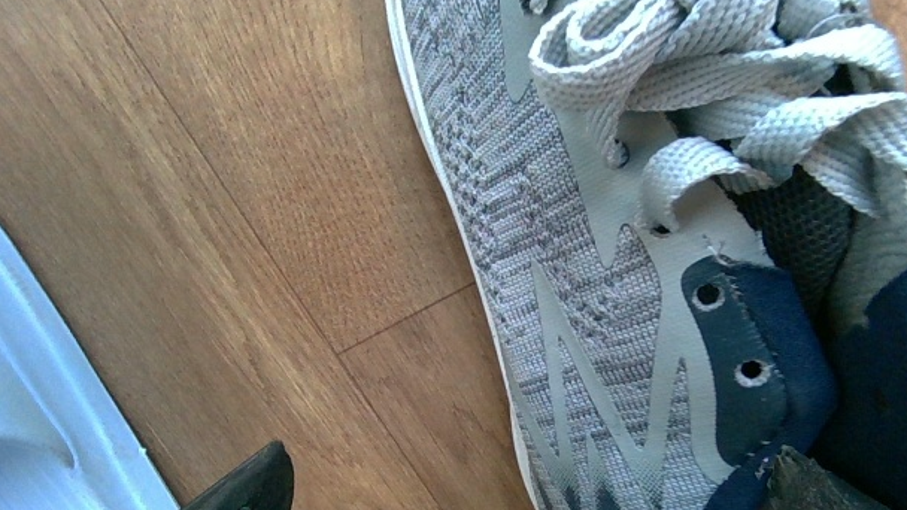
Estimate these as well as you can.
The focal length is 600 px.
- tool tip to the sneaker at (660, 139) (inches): 2
